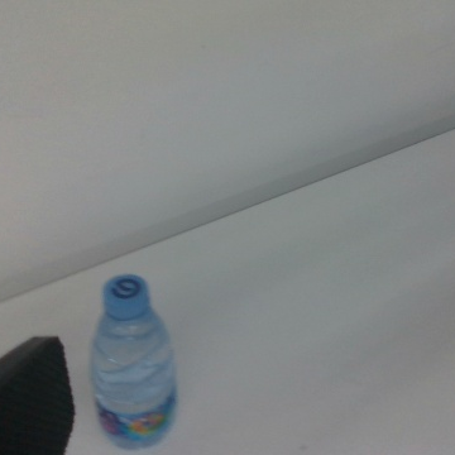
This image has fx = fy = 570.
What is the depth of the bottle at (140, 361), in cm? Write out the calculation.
Actual size ≈ 6.2 cm
Opposite edges: (91, 361), (173, 361)
Size in pixels = 173 - 91 = 82 px
Distance = focal length × actual size / size in pixels = 570 × 6.2 / 82 = 43.1 cm
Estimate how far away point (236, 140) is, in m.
0.75
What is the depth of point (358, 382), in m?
0.56
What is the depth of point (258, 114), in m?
0.74
